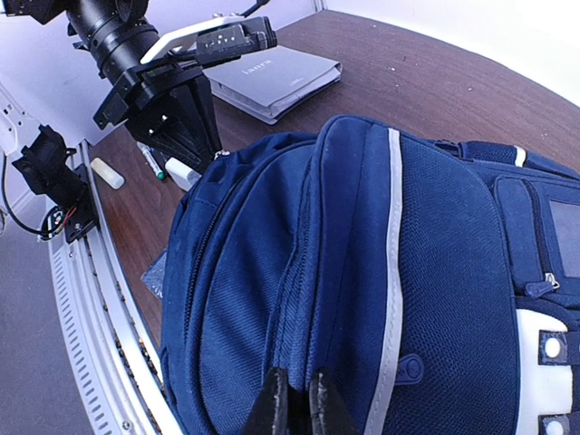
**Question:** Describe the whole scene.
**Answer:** A large navy blue backpack with light grey trim lies on a dark brown wooden table. A black robot arm reaches in from the upper left, near a grey item that looks like a notebook or binder. A metal rail runs along the table's edge, and a few small items lie near the bag.

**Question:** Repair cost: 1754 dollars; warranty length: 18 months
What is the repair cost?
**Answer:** 1754 dollars

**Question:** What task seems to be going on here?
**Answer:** The robot seems to be handling a backpack on a table, perhaps to open it or pack it.

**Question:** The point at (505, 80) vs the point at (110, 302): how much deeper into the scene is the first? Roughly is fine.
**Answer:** around 85 mm

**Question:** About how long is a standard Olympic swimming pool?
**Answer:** 50 metres

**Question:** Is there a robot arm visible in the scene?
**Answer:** Yes, a black robot arm can be seen.

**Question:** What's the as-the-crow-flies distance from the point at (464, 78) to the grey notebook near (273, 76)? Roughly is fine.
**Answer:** around 327 mm

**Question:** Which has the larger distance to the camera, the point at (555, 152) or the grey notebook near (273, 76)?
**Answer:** the grey notebook near (273, 76)

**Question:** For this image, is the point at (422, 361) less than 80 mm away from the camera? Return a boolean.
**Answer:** false

